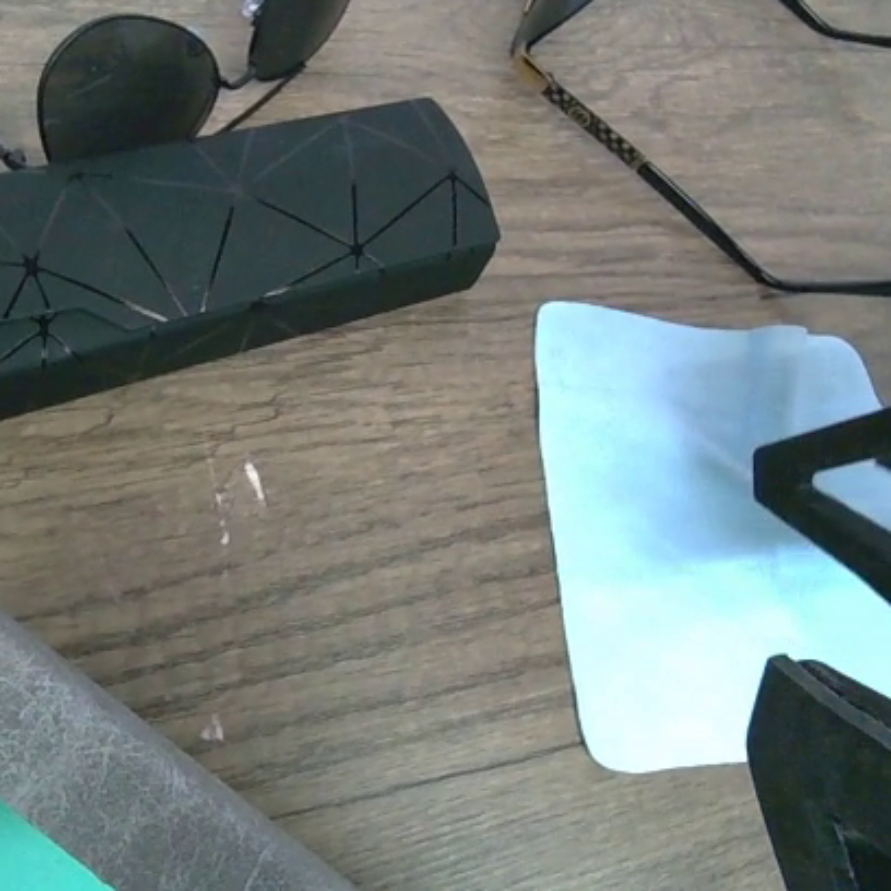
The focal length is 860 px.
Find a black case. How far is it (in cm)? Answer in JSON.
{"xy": [27, 289], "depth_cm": 20.0}
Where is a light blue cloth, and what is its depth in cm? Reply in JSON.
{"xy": [686, 584], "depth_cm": 24.7}
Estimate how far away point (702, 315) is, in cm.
28.7
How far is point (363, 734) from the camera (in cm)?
21.2
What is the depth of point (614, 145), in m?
0.31
